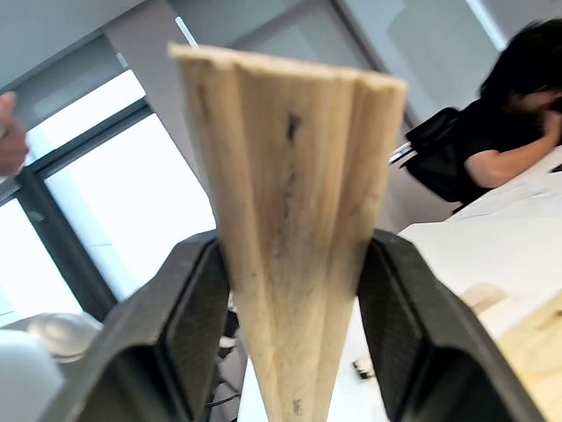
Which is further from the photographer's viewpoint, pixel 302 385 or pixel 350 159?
pixel 302 385

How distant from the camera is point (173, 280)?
61mm

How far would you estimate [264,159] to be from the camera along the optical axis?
2.42 inches

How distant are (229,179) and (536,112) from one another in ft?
3.879

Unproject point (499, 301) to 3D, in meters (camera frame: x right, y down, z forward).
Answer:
(0.278, 0.101, 0.345)

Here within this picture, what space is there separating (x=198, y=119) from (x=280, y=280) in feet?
0.156

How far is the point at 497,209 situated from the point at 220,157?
2.731 feet

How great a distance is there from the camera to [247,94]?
0.056 meters

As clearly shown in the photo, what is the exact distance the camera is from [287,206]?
0.066 metres

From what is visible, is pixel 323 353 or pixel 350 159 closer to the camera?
pixel 350 159

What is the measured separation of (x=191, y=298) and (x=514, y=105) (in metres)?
1.175

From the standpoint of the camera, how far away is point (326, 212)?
0.068m

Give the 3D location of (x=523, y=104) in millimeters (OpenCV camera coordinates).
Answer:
(761, -381, 837)

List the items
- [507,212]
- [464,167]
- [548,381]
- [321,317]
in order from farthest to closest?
[464,167], [507,212], [548,381], [321,317]

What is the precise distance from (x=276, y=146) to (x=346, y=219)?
0.087 ft

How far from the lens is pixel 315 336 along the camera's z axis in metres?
0.092

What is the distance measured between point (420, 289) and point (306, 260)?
2.9 cm

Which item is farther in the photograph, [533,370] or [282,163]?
[533,370]

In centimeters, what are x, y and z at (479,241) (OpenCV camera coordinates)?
(42.0, 3.7, 57.7)

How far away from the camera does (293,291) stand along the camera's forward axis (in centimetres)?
8.0

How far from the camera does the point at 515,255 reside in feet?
1.496

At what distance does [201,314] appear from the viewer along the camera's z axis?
64 millimetres

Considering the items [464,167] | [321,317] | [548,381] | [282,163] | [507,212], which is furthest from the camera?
[464,167]
